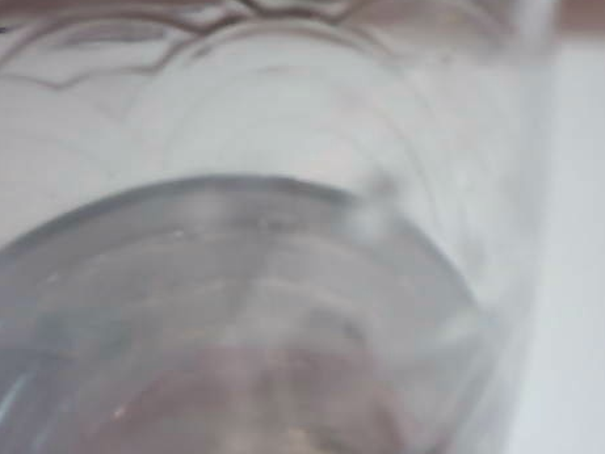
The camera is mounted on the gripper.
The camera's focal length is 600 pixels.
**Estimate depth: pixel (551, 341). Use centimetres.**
Its depth is about 21.5cm.

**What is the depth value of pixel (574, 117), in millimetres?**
Estimated at 328mm.

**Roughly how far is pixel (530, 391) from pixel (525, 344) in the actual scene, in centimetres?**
2.1cm or so.

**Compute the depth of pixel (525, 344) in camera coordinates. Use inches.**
8.5in.

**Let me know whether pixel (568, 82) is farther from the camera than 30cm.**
yep

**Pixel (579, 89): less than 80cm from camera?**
yep

